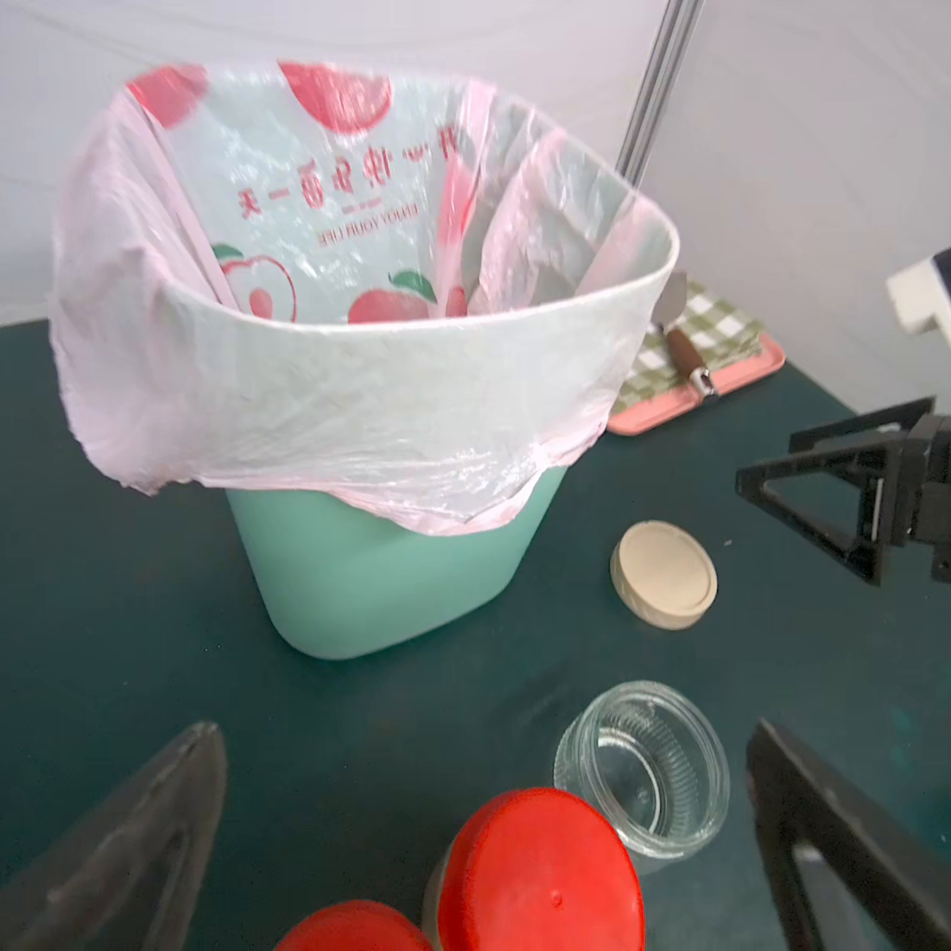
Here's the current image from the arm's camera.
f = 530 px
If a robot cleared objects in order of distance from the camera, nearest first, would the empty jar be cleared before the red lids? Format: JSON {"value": "no"}
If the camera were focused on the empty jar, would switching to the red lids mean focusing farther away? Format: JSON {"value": "no"}
